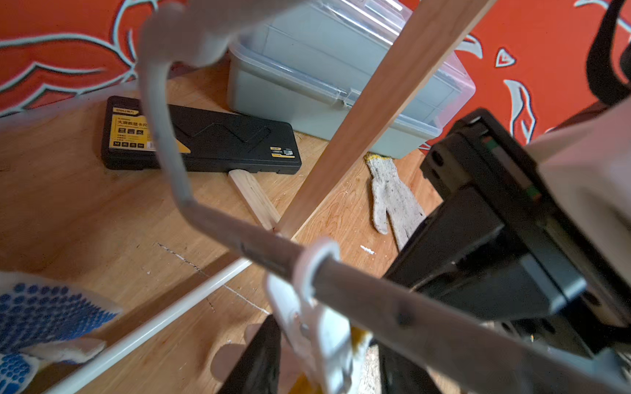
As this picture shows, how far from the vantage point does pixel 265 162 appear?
0.366 m

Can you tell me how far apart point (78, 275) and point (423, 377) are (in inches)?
12.00

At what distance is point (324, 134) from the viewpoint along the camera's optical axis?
18.11 inches

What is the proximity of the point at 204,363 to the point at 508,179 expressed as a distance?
0.960ft

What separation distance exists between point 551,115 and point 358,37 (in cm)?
51.4

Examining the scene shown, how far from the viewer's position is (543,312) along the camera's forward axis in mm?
98

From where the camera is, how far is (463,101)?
1.436 feet

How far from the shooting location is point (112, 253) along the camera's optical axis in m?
0.260

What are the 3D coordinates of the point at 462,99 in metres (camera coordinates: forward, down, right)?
(0.434, -0.169, 0.272)

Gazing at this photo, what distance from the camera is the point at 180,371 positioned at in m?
0.243

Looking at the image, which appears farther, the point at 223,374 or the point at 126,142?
the point at 126,142

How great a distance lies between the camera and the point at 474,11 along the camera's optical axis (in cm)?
10.7

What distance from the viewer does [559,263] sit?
0.322ft

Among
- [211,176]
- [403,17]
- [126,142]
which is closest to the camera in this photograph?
[126,142]

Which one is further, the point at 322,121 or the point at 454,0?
the point at 322,121

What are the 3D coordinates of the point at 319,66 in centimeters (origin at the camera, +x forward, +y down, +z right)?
(34.9, -17.9, 0.7)

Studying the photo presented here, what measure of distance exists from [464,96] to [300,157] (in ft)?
1.037
